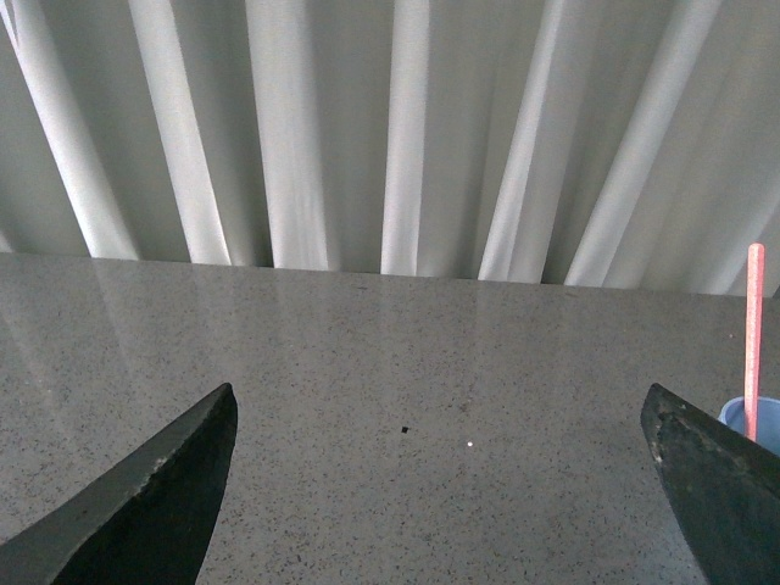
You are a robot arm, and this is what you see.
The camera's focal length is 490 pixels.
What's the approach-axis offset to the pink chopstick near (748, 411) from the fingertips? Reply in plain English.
Something like 15.3 centimetres.
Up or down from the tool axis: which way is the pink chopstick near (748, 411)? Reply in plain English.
It's down.
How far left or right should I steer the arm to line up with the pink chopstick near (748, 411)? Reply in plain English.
22.1 centimetres right or so.
